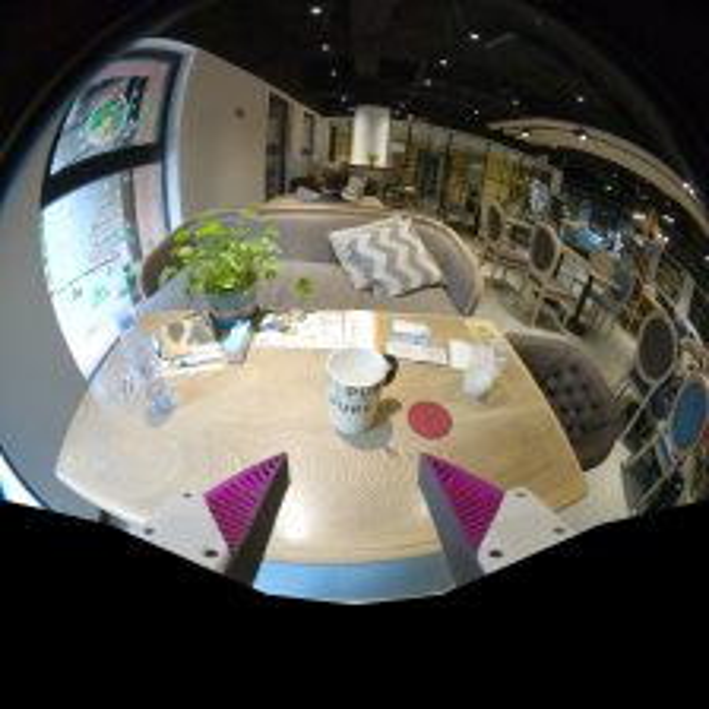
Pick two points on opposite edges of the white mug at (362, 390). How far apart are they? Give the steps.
Real size ≈ 13.1 cm
Edge pixels: (362, 349), (362, 428)
Size in the image = 428 − 349 = 79 px
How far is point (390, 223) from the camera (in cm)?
140.5
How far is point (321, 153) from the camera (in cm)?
473.5
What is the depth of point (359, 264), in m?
1.368
